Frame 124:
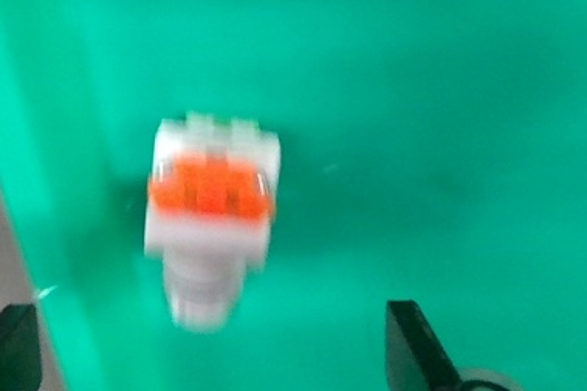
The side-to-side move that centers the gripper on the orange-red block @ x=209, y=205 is 0.2 cm left.
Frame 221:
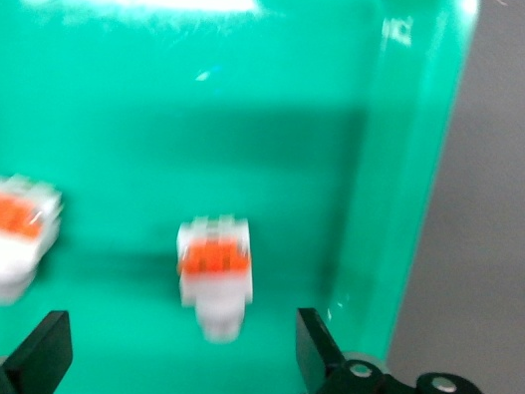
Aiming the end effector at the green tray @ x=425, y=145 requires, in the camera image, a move up.
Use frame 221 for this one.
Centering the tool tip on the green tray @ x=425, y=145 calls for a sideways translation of 10.8 cm right.
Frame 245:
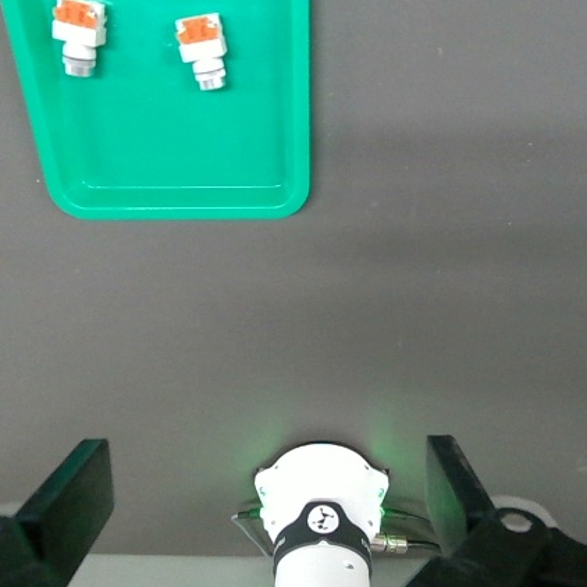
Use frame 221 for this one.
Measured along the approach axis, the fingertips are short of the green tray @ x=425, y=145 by 1.5 cm.
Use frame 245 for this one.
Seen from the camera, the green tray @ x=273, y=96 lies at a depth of 52.1 cm.
